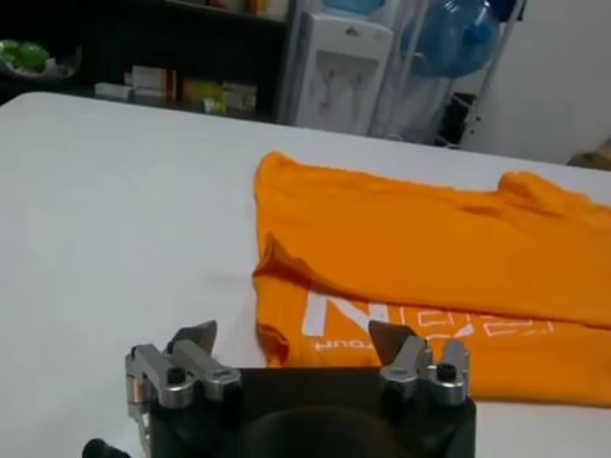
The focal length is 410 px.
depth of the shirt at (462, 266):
36.5 centimetres
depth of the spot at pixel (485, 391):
24.8 centimetres
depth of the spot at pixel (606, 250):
45.0 centimetres
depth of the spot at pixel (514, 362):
27.4 centimetres
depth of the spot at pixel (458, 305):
31.4 centimetres
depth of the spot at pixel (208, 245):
32.1 centimetres
